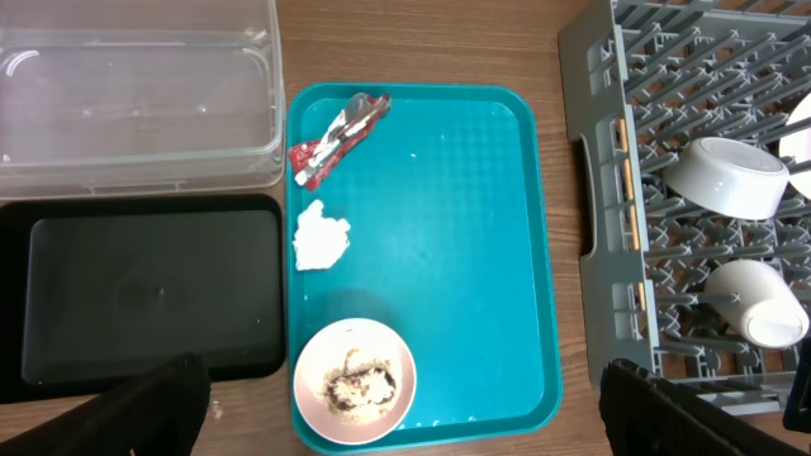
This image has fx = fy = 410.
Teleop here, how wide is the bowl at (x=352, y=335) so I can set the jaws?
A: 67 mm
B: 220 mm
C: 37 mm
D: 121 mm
D
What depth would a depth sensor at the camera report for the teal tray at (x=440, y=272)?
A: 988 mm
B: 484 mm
B
